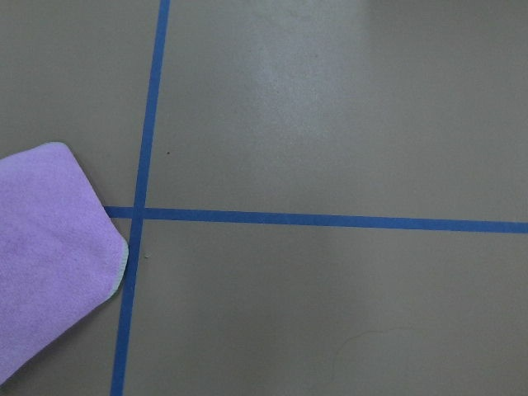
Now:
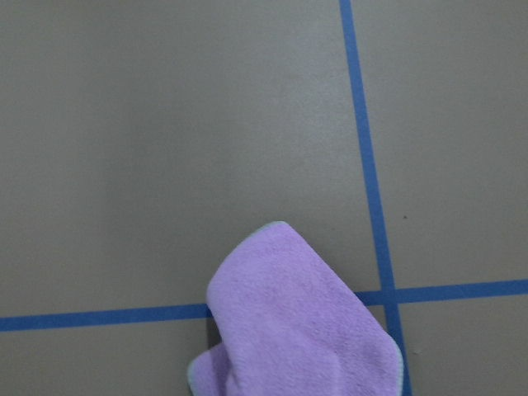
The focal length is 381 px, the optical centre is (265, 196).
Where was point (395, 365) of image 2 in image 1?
[118, 260]
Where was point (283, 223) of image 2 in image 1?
[60, 143]
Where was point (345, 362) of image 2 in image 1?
[69, 250]
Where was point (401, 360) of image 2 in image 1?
[125, 258]
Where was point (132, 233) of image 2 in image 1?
out of view
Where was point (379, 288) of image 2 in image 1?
[132, 205]
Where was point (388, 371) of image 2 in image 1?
[109, 263]
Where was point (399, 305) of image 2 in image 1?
[144, 220]
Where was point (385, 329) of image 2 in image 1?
[125, 236]
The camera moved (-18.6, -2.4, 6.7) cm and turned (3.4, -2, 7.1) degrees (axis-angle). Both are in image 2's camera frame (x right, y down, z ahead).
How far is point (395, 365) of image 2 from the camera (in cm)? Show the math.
Same point in image 1: (118, 260)
Lens distortion: small
Corrected for the turn = (118, 260) rotated by (-3.4, 2, -7.1) degrees = (142, 299)
Disparity in x = 142 - 395 = -253 px
Pixels from centre = 142 - 265 = -123 px
Depth = (focal length × move right - pixels from centre × move ahead) / disparity = (381 × (-18.6) - (-123) × 6.7) / (-253) = (-7086.6 - (-824.1)) / (-253) = -6262.5 / (-253) = 24.8 cm
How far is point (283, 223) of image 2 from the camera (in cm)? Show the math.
Same point in image 1: (60, 143)
Lens distortion: small
Corrected for the turn = (60, 143) rotated by (-3.4, 2, -7.1) degrees = (74, 191)
Disparity in x = 74 - 283 = -209 px
Pixels from centre = 74 - 265 = -191 px
Depth = (focal length × move right - pixels from centre × move ahead) / disparity = (381 × (-18.6) - (-191) × 6.7) / (-209) = (-7086.6 - (-1279.7)) / (-209) = -5806.9 / (-209) = 27.8 cm
